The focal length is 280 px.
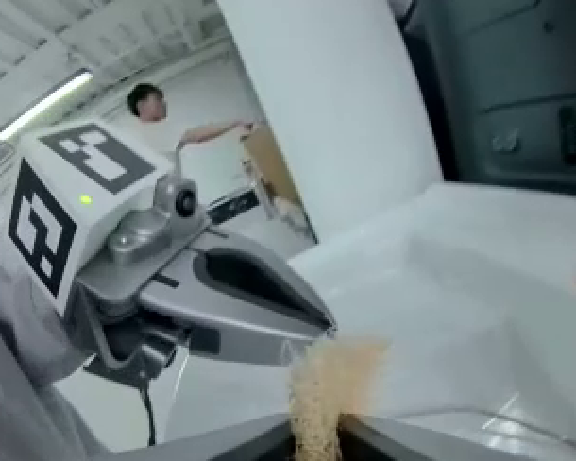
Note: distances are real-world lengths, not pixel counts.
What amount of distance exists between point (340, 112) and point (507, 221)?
0.308m

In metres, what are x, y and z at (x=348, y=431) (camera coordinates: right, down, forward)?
(0.019, 0.069, 0.082)

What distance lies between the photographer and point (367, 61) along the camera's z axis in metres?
0.446

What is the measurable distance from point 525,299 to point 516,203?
137 mm

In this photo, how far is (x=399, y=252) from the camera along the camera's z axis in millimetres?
409

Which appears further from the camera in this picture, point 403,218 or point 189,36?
point 189,36

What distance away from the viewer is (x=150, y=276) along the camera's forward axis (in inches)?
5.44

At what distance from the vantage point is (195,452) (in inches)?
2.54

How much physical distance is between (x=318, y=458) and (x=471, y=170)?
588 mm

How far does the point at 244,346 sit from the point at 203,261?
5.7cm

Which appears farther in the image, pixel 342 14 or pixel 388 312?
pixel 342 14

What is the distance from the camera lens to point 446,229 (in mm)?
354

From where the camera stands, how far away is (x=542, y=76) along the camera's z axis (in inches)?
11.60

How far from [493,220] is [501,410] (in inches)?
9.07

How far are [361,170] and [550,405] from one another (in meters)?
0.442

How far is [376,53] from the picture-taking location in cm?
44.6

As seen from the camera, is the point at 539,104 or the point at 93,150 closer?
the point at 93,150

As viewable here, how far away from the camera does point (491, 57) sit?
358 millimetres

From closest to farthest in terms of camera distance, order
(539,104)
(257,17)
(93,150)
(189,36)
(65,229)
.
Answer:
(65,229) < (93,150) < (539,104) < (257,17) < (189,36)

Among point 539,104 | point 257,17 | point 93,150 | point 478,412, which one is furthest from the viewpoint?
point 257,17

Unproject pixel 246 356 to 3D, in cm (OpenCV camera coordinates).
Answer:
(-2.3, 6.4, 13.8)

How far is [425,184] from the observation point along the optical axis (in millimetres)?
506

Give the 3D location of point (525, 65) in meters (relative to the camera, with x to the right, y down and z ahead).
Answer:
(0.334, -0.259, 0.312)
